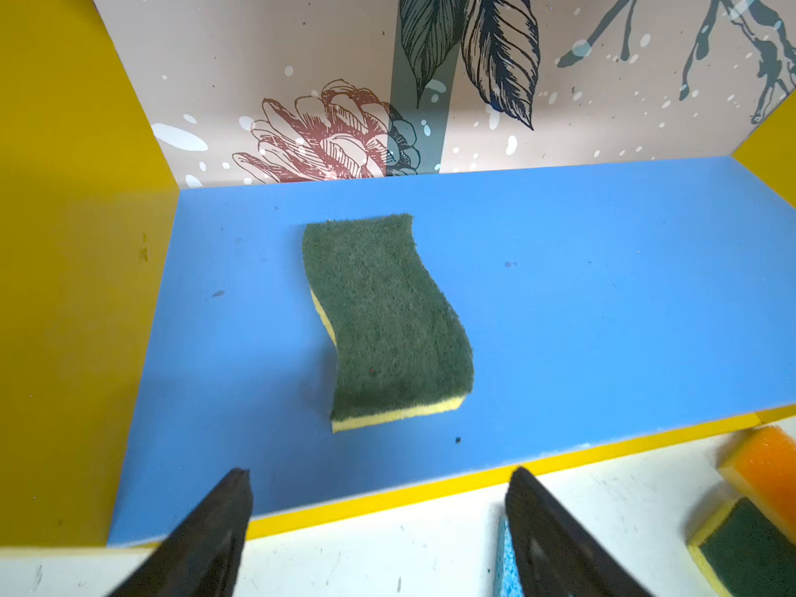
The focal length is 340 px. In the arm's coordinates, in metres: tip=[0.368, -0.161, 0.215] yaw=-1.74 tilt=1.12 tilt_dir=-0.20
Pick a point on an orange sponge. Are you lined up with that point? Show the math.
Orange sponge: pixel (770, 469)
Going straight down, the gripper lands at: (352, 535)
Offset right in the image ≈ 0.351 m
Offset up in the image ≈ 0.041 m
Image right, in the arm's axes = (cos(yaw), sin(yaw)) = (cos(-1.74), sin(-1.74)) = (-0.168, -0.986)
Image up, in the arm's axes = (-sin(yaw), cos(yaw)) = (0.986, -0.168)
Move = offset right × image right + offset up × image up = 0.351 × (-0.168, -0.986) + 0.041 × (0.986, -0.168) = (-0.019, -0.353) m
Goal = tip + move = (0.368, -0.161) + (-0.019, -0.353) = (0.349, -0.514) m
Distance to move = √((-0.019)² + (-0.353)²) = 0.354 m
Lined up (within 0.02 m)? 0.354 ≥ 0.02, so no
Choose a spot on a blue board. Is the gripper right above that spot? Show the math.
Blue board: pixel (650, 297)
Going straight down, the gripper lands at: (352, 535)
Offset right in the image ≈ 0.185 m
Offset up in the image ≈ 0.111 m
Image right, in the arm's axes = (cos(yaw), sin(yaw)) = (cos(-1.74), sin(-1.74)) = (-0.168, -0.986)
Image up, in the arm's axes = (-sin(yaw), cos(yaw)) = (0.986, -0.168)
Move = offset right × image right + offset up × image up = 0.185 × (-0.168, -0.986) + 0.111 × (0.986, -0.168) = (0.078, -0.201) m
Goal = tip + move = (0.368, -0.161) + (0.078, -0.201) = (0.446, -0.362) m
Distance to move = √(0.078² + (-0.201)²) = 0.216 m
Lined up (within 0.02 m)? 0.216 ≥ 0.02, so no
